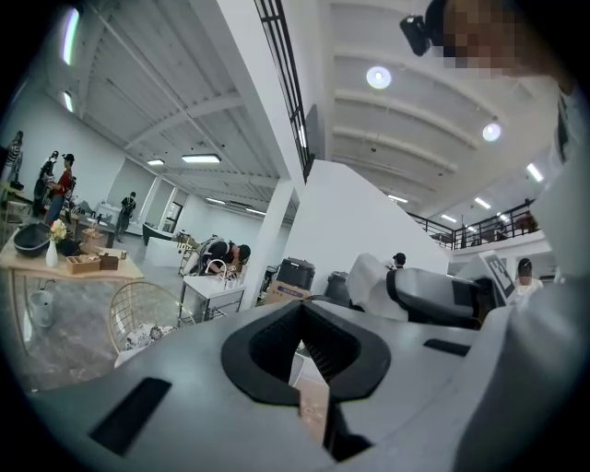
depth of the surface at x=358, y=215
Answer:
9.3 feet
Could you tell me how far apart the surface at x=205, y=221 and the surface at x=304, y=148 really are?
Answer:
18.1 feet
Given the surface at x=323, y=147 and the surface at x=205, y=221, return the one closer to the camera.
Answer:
the surface at x=323, y=147
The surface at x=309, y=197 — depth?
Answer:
10.1 feet
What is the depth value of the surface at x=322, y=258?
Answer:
9.0 feet
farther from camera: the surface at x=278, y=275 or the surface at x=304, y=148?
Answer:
the surface at x=304, y=148
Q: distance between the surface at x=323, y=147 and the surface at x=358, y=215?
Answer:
9.3 feet
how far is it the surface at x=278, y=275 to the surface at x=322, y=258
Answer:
3.3 feet
